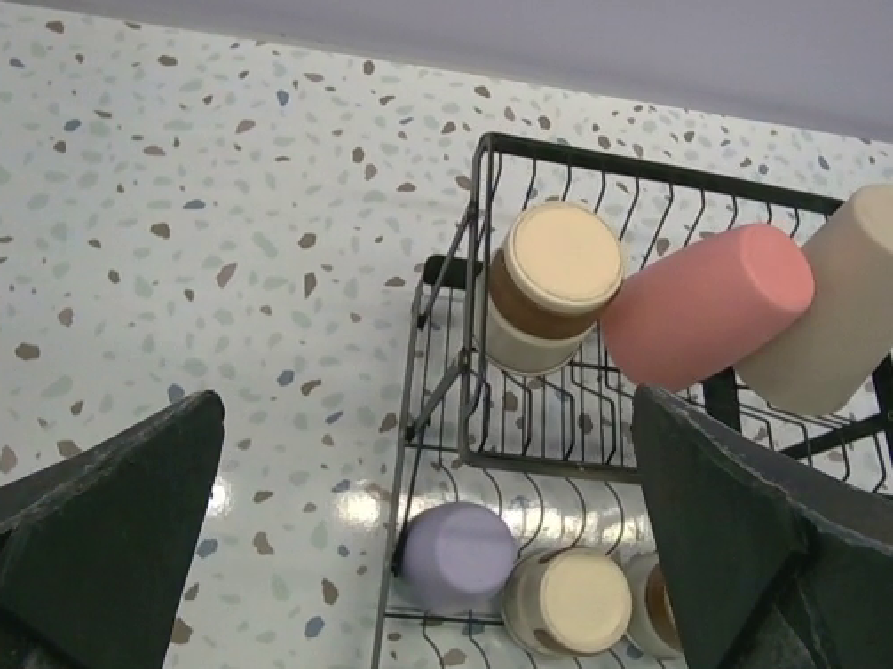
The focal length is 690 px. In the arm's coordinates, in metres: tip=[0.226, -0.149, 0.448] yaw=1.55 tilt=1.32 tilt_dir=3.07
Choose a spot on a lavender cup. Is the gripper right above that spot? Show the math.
Lavender cup: at (458, 547)
Spot straight below the gripper: (343, 571)
Error right in the picture: about 0.066 m
Error up in the picture: about 0.004 m
Picture right, in the arm's axes = (cos(yaw), sin(yaw)) = (cos(1.55), sin(1.55)) = (0.021, 1.000)
Picture up, in the arm's axes = (-sin(yaw), cos(yaw)) = (-1.000, 0.021)
Move = error right * picture right + error up * picture up = 0.066 * (0.021, 1.000) + 0.004 * (-1.000, 0.021) = (-0.003, 0.066) m
New position = tip + move = (0.226, -0.149) + (-0.003, 0.066) = (0.223, -0.083) m
Length of the move = sqrt((-0.003)^2 + 0.066^2) = 0.066 m
Lined up (within 0.02 m)? 0.066 >= 0.02, so no
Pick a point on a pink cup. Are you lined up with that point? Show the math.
Pink cup: at (687, 316)
Spot straight below the gripper: (343, 571)
Error right in the picture: about 0.165 m
Error up in the picture: about 0.108 m
Picture right, in the arm's axes = (cos(yaw), sin(yaw)) = (cos(1.55), sin(1.55)) = (0.021, 1.000)
Picture up, in the arm's axes = (-sin(yaw), cos(yaw)) = (-1.000, 0.021)
Move = error right * picture right + error up * picture up = 0.165 * (0.021, 1.000) + 0.108 * (-1.000, 0.021) = (-0.105, 0.167) m
New position = tip + move = (0.226, -0.149) + (-0.105, 0.167) = (0.121, 0.018) m
Length of the move = sqrt((-0.105)^2 + 0.167^2) = 0.197 m
Lined up (within 0.02 m)? 0.197 >= 0.02, so no
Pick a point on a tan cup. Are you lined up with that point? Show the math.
Tan cup: at (879, 258)
Spot straight below the gripper: (343, 571)
Error right in the picture: about 0.245 m
Error up in the picture: about 0.123 m
Picture right, in the arm's axes = (cos(yaw), sin(yaw)) = (cos(1.55), sin(1.55)) = (0.021, 1.000)
Picture up, in the arm's axes = (-sin(yaw), cos(yaw)) = (-1.000, 0.021)
Move = error right * picture right + error up * picture up = 0.245 * (0.021, 1.000) + 0.123 * (-1.000, 0.021) = (-0.118, 0.248) m
New position = tip + move = (0.226, -0.149) + (-0.118, 0.248) = (0.108, 0.099) m
Length of the move = sqrt((-0.118)^2 + 0.248^2) = 0.275 m
Lined up (within 0.02 m)? 0.275 >= 0.02, so no
